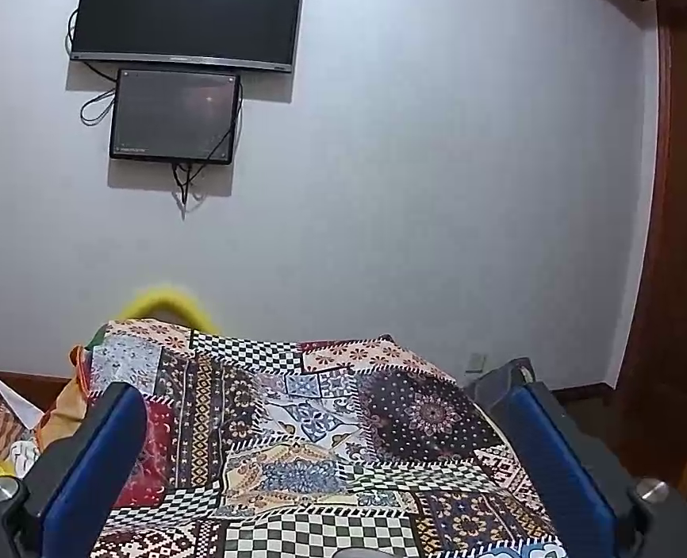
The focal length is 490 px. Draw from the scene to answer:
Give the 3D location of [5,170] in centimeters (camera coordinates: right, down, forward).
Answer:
(-113.0, -35.2, 131.7)

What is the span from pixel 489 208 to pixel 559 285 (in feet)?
1.714

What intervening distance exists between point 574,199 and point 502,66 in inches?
25.75

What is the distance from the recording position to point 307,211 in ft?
5.359

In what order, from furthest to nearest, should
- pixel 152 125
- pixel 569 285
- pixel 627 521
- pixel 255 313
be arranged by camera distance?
1. pixel 569 285
2. pixel 255 313
3. pixel 152 125
4. pixel 627 521

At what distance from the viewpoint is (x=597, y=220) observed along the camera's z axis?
1980 millimetres

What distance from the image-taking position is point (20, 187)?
1347mm

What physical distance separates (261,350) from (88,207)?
86.0cm

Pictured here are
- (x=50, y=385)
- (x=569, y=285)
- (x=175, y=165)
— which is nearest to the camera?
(x=50, y=385)

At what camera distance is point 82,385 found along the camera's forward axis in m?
0.758

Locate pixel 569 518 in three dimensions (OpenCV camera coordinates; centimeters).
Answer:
(4.5, 4.8, 8.2)

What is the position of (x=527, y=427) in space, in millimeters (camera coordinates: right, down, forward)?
(41, 34, 101)

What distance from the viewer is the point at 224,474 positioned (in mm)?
665

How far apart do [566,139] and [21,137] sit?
6.844 ft

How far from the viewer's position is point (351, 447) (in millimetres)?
801

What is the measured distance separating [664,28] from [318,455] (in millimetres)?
2373

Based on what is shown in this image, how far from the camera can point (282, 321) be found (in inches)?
67.18

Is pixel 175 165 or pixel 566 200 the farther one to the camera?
pixel 566 200

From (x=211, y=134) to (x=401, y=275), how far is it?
0.835m

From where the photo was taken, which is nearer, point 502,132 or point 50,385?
point 50,385

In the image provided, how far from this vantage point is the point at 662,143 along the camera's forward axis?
72.96 inches

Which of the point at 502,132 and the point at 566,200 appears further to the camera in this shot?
the point at 566,200

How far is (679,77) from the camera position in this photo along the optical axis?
170.6 cm
